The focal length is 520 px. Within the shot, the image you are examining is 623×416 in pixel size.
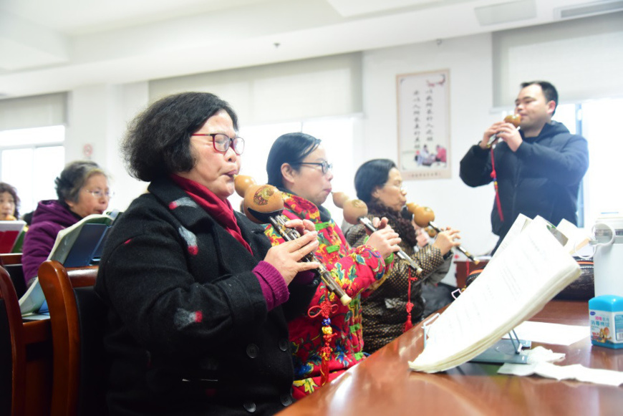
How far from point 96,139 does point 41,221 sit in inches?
145

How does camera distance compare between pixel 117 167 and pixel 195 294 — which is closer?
pixel 195 294

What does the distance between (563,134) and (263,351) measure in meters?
2.13

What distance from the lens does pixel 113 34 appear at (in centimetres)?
534

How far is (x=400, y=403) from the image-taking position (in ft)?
2.22

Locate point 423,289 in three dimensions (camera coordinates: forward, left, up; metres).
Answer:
(3.04, -0.65, -0.48)

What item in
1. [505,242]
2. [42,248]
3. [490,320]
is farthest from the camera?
[42,248]

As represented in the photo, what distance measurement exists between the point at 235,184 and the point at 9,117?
20.6ft

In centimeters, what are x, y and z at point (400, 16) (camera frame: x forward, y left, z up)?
(416, -71, 153)

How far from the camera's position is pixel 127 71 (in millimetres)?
5598

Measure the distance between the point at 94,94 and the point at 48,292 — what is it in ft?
18.0

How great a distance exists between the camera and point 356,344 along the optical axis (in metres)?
1.54

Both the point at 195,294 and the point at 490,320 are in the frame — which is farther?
the point at 195,294

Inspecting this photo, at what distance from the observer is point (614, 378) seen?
75 cm

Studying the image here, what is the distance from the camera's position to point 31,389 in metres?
1.09

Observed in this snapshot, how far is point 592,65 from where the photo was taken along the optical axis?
421 cm

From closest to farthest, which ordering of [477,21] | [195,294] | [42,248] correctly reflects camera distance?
[195,294], [42,248], [477,21]

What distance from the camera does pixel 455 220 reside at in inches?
183

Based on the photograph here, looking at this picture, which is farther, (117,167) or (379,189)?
(117,167)

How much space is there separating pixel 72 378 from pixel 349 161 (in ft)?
14.0

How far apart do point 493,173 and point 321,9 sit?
98.2 inches

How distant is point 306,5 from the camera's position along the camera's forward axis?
14.8ft

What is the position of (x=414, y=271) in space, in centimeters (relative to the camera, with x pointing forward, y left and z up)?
(200, -39, -24)
